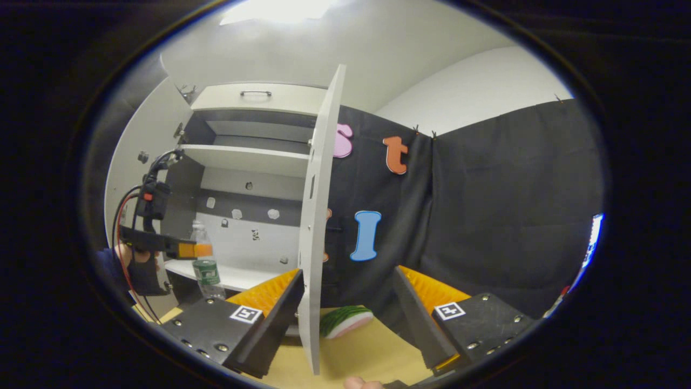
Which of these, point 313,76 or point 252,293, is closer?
point 252,293

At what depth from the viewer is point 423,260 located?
2.913 ft

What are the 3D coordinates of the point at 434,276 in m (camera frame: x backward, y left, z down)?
(-0.778, -0.498, 0.503)

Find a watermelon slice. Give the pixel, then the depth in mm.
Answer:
(345, 321), 459 mm

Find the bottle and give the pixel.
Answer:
(206, 270)

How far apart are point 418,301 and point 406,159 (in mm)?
1015

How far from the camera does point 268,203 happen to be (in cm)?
65.9

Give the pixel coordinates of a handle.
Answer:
(256, 92)

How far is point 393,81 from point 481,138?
5.450 ft

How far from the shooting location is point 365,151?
907 mm

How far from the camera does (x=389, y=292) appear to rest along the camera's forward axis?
0.88 metres

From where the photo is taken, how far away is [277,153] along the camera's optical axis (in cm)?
42.7

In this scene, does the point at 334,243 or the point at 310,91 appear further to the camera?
the point at 334,243

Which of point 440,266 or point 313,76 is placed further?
point 313,76

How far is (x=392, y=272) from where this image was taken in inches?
34.73

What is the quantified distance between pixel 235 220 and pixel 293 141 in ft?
1.50

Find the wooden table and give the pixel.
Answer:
[373,351]

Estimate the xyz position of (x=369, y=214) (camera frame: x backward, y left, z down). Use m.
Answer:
(-0.878, -0.124, 0.096)

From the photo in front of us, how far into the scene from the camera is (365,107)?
2.40 meters

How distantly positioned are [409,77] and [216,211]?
95.54 inches

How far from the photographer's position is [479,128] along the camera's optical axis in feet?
2.30
